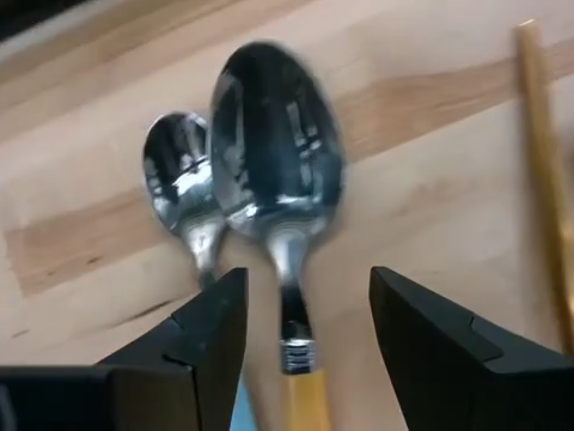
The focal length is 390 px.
- camera depth of the surface at (156, 206): 12 cm
- smaller silver spoon (x, y): (179, 168)
- spatial distance the surface at (530, 286) to the surface at (34, 340): 16 cm
- sensor-to-orange handle at (305, 401) distance: 11 cm
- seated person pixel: no seated person in view
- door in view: false
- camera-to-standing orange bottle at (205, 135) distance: not in the image
